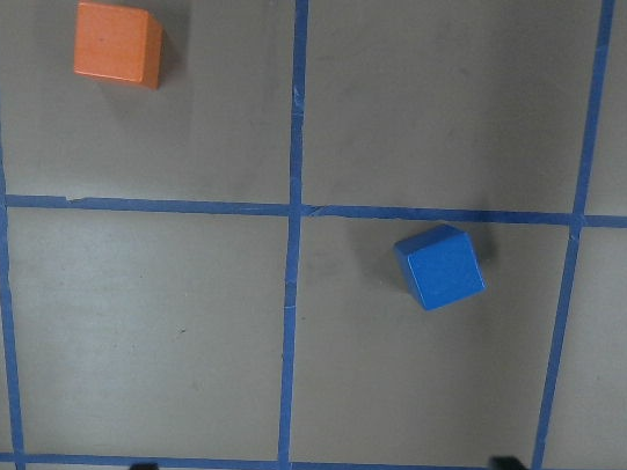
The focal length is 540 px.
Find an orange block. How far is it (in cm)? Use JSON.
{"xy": [117, 37], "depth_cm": 37.3}
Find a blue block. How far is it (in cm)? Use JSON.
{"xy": [436, 259], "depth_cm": 40.8}
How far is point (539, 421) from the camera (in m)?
0.49
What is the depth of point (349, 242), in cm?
45.5
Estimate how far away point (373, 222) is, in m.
0.45
